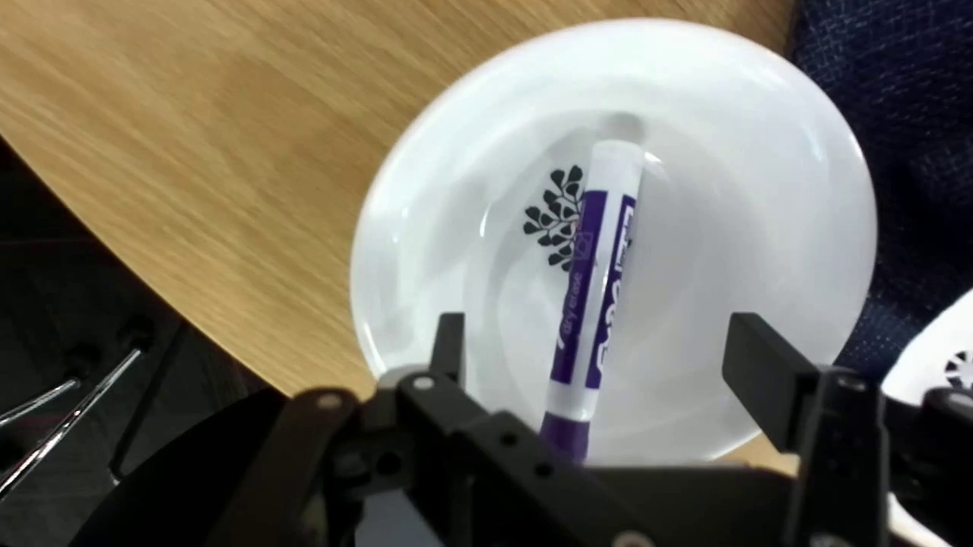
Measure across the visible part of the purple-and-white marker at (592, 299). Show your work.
Actual span ≈ 1.5 cm
Opposite edges: (566, 295), (616, 304)
Span in the image = √((616 - 566)² + (304 - 295)²) = 51 px
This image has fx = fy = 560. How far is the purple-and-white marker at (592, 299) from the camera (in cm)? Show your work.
Distance from the camera = focal length × actual span / span in the image = 560 × 1.5 / 51 = 16.5 cm
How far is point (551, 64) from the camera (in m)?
0.132
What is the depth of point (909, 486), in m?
0.115
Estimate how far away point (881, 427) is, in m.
0.097
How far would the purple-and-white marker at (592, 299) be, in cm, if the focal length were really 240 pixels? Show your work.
Distance from the camera = focal length × actual span / span in the image = 240 × 1.5 / 51 = 7.1 cm
